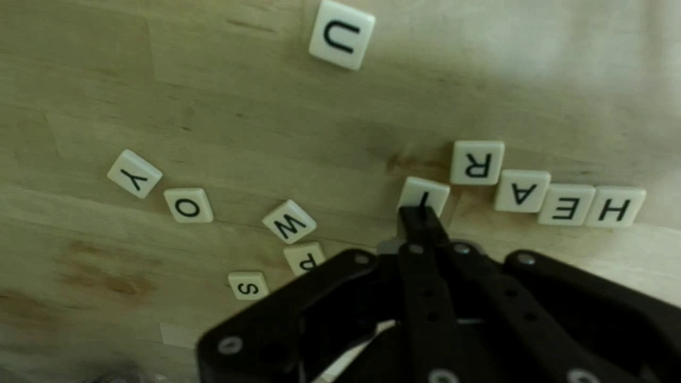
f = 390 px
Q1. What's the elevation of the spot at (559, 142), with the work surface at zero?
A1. 0.0 centimetres

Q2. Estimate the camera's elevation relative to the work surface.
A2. 14.0 centimetres

